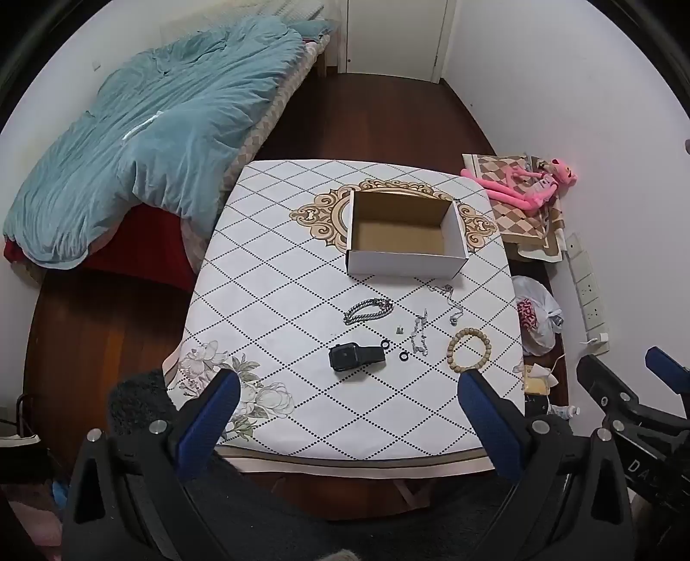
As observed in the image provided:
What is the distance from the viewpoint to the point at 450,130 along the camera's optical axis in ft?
4.59

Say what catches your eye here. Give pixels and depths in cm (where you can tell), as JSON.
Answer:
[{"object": "silver chain bracelet", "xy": [368, 310]}, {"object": "black smartwatch", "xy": [353, 356], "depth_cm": 32.4}, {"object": "table", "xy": [280, 410], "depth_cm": 33.5}, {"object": "pendant necklace", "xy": [450, 302]}, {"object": "pink plush toy", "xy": [533, 202], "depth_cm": 70.4}, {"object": "teal duvet", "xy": [142, 142], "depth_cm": 33.9}]

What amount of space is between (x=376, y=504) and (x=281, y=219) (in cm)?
82.4

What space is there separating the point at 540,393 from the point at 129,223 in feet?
4.25

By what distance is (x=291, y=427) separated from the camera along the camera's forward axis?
0.33m

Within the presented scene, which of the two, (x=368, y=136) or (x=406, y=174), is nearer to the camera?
(x=406, y=174)

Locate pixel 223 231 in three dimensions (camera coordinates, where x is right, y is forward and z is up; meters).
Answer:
(-0.234, 0.455, 0.117)

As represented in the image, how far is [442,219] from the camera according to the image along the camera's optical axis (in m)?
0.45

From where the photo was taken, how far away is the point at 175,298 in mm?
866

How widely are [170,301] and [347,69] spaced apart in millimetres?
2323

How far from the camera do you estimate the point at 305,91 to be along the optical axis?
1.58 m

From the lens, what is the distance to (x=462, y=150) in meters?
1.31

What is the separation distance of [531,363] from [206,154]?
1.15m

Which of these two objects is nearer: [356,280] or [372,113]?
[356,280]

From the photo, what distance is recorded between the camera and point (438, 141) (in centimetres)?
132.7

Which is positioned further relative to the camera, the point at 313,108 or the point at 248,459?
the point at 313,108

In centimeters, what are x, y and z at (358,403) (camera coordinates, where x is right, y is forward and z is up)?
(1.5, 34.3, -15.2)

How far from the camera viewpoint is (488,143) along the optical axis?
1.25 m
